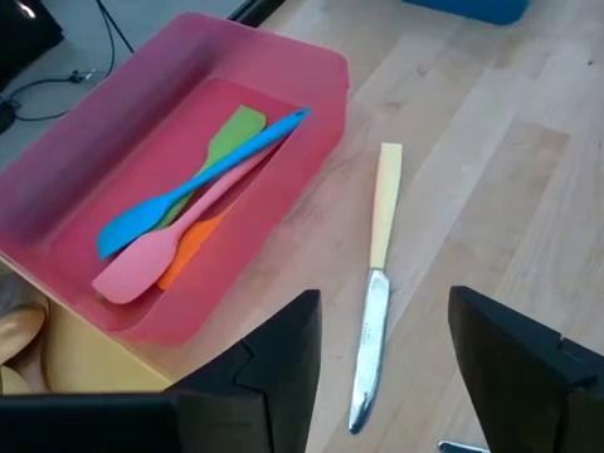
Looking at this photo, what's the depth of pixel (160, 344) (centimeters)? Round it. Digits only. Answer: 28
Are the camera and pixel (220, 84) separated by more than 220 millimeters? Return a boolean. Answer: True
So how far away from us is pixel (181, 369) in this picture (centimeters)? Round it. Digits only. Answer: 29
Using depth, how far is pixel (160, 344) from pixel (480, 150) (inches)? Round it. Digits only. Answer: 11
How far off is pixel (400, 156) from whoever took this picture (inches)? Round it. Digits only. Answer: 13
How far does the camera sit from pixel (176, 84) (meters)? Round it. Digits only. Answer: 0.41
